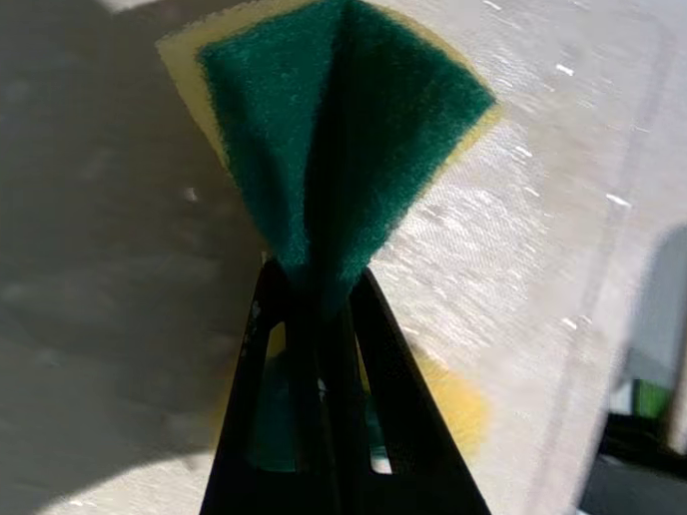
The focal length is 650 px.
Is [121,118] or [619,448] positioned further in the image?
[619,448]

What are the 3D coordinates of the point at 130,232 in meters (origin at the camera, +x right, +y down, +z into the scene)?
(-0.044, -0.005, 0.131)

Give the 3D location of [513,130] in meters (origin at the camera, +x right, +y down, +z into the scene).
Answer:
(0.036, -0.027, 0.147)

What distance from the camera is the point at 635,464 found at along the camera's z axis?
17.4 cm

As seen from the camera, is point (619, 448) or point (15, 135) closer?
point (15, 135)

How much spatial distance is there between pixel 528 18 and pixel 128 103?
0.082m

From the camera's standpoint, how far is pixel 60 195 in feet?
0.410

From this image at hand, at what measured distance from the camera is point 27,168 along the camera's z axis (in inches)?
4.79

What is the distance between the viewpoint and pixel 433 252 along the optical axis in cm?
15.2

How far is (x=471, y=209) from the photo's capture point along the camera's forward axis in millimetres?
151

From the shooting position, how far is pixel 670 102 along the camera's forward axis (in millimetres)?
154

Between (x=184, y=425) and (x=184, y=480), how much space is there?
0.051 feet

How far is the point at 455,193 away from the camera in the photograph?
0.149 meters

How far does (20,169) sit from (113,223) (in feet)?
0.068

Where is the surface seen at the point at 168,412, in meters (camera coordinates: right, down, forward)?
(-0.041, 0.036, 0.145)

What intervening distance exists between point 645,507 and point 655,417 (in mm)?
24

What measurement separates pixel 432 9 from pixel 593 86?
1.56 inches

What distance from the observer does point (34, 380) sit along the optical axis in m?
0.133

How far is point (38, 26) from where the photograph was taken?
115 millimetres

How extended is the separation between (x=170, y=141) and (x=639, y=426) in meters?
0.144
